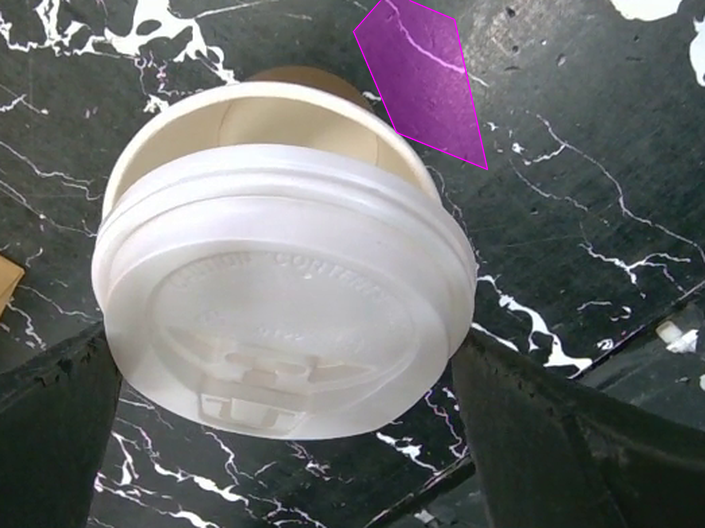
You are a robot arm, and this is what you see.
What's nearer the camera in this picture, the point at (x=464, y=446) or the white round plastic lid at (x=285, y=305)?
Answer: The white round plastic lid at (x=285, y=305) is in front.
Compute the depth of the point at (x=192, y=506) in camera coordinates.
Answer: 33.6 cm from the camera.
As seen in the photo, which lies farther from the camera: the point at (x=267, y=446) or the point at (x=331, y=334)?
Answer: The point at (x=267, y=446) is more distant.
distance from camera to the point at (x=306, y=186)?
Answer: It's 10.2 cm away.
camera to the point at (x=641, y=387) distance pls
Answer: I'd say 29.1 cm.
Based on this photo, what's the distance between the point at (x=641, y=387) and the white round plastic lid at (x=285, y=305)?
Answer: I'd say 23.8 cm.
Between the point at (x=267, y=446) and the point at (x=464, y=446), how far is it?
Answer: It's about 10.3 cm.
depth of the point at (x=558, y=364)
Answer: The camera is 28.1 cm from the point at (x=558, y=364).
